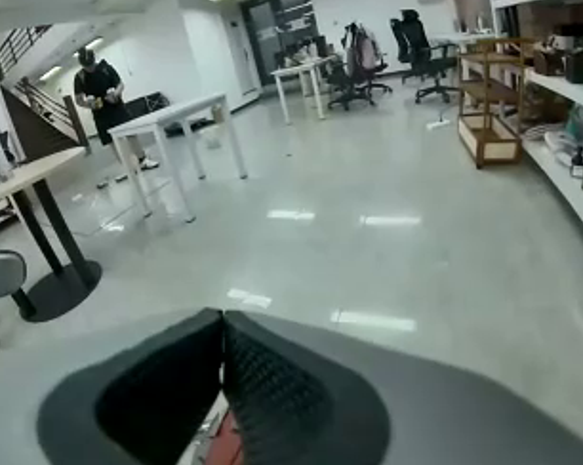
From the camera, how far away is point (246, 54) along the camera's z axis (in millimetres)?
5164

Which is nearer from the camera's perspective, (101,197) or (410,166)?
(410,166)

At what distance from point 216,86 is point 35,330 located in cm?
512.5

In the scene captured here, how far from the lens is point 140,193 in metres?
2.00

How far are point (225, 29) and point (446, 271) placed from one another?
5.96m

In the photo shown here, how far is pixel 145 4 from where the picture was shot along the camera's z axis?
3784 millimetres

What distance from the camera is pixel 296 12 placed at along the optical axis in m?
4.72

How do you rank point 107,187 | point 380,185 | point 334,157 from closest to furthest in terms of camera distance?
point 380,185
point 334,157
point 107,187

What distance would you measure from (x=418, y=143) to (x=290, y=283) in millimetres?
1778

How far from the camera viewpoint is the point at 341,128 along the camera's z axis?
3171 millimetres

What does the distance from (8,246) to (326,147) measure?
3.34m

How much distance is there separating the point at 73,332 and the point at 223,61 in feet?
18.32

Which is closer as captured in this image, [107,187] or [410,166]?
[410,166]

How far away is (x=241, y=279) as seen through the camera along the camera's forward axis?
54.00 inches

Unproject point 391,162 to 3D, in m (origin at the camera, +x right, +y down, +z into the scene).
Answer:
(0.773, -0.502, 2.159)

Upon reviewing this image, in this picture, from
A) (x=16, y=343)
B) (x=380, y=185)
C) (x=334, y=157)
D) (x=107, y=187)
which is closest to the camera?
(x=16, y=343)

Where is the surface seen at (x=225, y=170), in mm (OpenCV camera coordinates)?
(-635, -599, 2718)

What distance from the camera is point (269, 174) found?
7.959 ft

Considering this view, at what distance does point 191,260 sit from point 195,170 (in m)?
1.65

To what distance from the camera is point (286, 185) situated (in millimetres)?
2157

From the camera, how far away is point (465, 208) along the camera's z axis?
1492mm

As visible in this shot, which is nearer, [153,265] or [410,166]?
[153,265]

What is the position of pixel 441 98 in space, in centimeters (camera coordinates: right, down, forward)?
(205.1, -165.3, 345.8)
